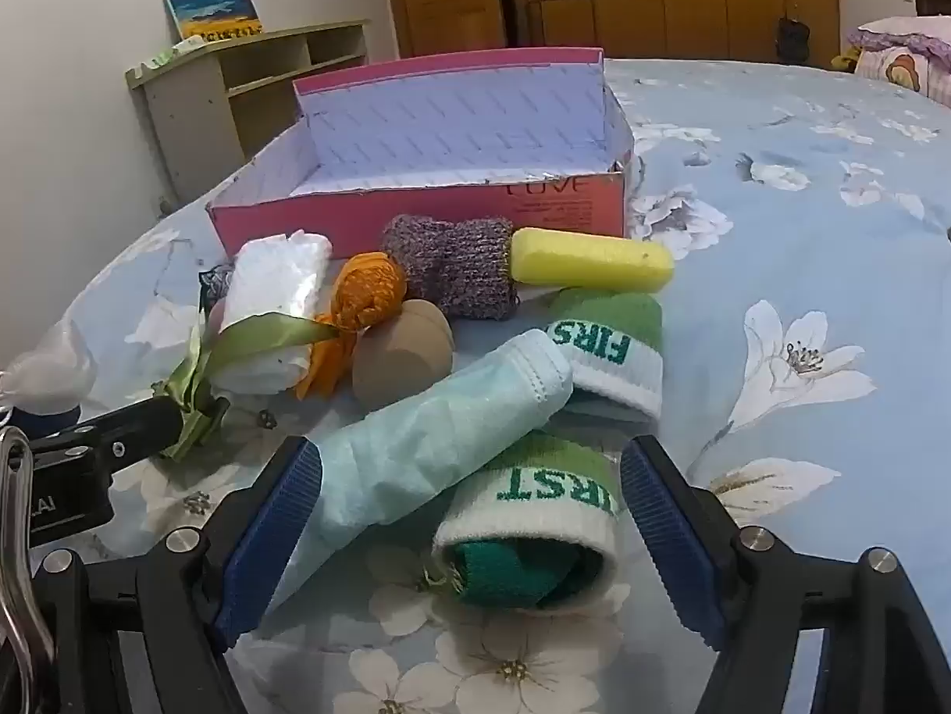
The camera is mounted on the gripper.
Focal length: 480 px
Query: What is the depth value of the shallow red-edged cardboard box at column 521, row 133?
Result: approx. 39.2 cm
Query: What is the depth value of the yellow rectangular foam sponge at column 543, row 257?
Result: approx. 20.9 cm
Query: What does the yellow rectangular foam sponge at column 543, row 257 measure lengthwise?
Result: approx. 7.3 cm
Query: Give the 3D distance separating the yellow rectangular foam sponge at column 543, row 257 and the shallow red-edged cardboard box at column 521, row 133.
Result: approx. 22.5 cm
